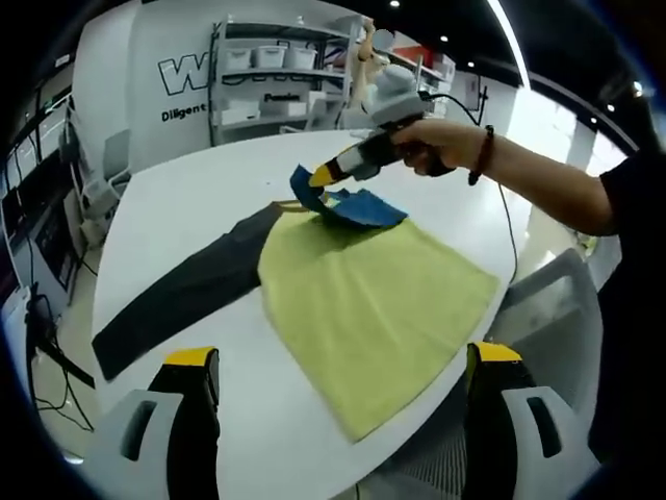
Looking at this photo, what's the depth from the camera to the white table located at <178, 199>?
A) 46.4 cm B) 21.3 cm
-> A
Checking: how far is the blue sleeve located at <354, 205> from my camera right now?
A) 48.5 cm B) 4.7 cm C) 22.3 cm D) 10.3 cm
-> A
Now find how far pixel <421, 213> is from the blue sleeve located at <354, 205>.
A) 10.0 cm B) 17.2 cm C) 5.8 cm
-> B
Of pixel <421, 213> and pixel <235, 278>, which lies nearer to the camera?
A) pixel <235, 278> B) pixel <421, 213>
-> A
